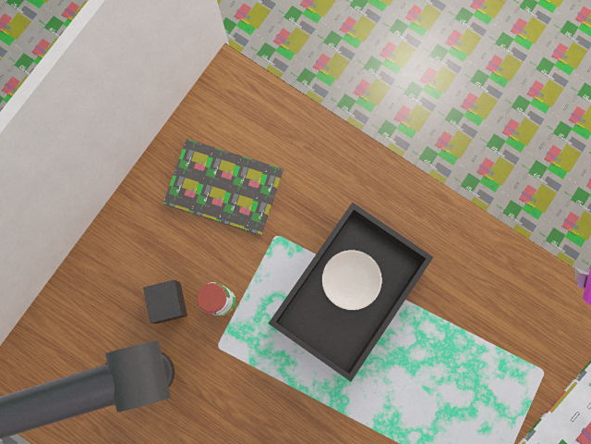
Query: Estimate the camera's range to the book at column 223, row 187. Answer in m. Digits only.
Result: 1.42
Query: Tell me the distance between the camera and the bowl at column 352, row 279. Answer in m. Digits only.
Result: 1.38
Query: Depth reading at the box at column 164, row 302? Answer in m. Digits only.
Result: 1.32
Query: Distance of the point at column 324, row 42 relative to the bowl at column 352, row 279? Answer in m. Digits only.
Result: 1.10
